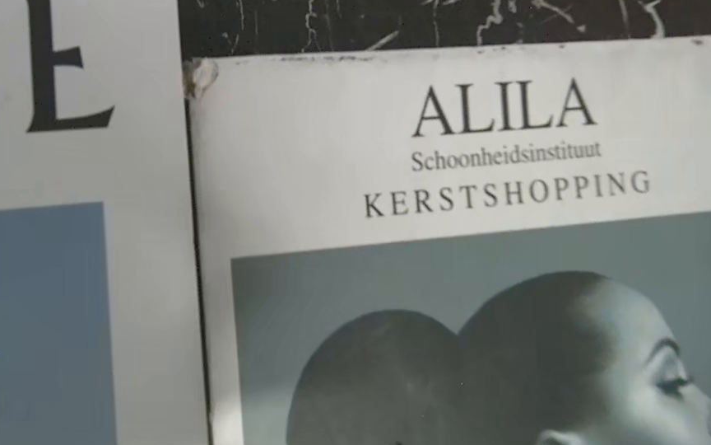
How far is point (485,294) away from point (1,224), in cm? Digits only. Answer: 14.7
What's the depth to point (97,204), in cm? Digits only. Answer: 14.6
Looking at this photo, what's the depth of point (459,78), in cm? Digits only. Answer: 18.7
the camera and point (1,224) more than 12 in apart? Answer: No.
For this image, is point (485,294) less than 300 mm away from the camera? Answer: Yes.
